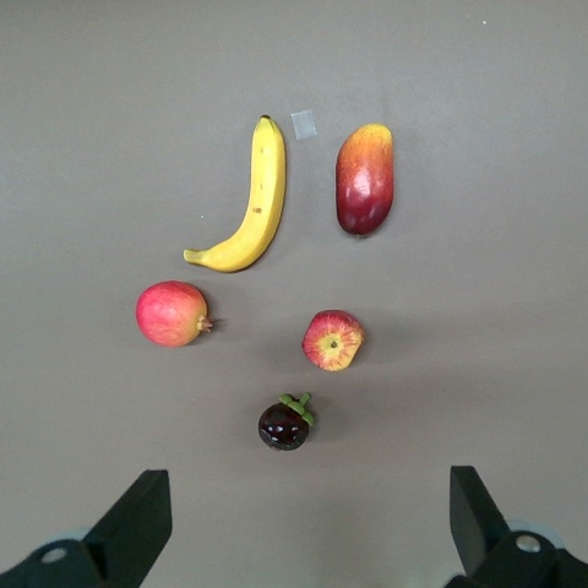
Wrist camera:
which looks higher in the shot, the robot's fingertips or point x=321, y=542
The robot's fingertips

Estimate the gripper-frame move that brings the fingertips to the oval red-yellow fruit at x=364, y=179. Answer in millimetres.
right by 32 / up by 158 / forward by 351

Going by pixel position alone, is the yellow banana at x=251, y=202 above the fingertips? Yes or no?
Yes

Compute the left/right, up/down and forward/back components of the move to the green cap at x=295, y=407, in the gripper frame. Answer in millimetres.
left by 47 / down by 102 / forward by 397

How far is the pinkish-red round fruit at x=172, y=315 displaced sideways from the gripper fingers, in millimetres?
left by 179

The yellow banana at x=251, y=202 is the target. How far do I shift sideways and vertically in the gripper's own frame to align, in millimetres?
left by 93 / up by 138

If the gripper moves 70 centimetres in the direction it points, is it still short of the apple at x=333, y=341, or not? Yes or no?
No

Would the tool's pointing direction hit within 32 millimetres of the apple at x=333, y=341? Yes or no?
Yes

